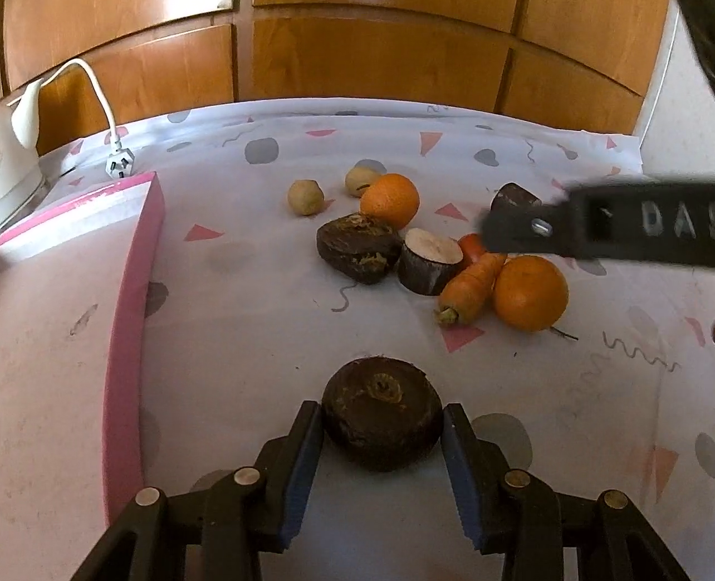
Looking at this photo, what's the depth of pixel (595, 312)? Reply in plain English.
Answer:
Along the camera's viewing axis, pixel (595, 312) is 18.0 centimetres out.
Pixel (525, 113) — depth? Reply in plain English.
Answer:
From the lens, pixel (525, 113) is about 46.6 centimetres away.
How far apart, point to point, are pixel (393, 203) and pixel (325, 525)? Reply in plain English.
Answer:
Straight-line distance, pixel (393, 203) to pixel (325, 525): 17.3 centimetres.
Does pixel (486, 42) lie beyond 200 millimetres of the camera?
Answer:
Yes.
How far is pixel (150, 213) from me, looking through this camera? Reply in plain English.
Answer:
The distance from the camera to pixel (150, 213) is 18.0 centimetres.
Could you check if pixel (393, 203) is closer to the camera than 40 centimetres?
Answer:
Yes.
